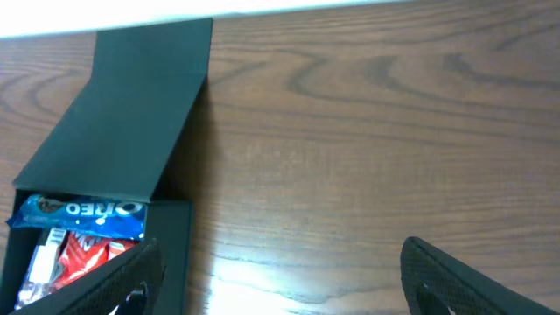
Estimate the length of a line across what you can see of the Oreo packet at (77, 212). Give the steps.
Physical size ≈ 3.9 cm
Edges: (75, 231), (79, 196)
Size in the image = √((79 - 75)² + (231 - 196)²) = 35 px
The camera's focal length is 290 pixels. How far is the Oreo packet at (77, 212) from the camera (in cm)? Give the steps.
Depth = focal length · physical size / size in the image = 290 · 3.9 / 35 = 32.3 cm
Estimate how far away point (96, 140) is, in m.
0.350
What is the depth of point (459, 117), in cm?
28.3
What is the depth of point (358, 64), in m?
0.318
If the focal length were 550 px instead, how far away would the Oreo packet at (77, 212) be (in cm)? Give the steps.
Depth = focal length · physical size / size in the image = 550 · 3.9 / 35 = 61.3 cm
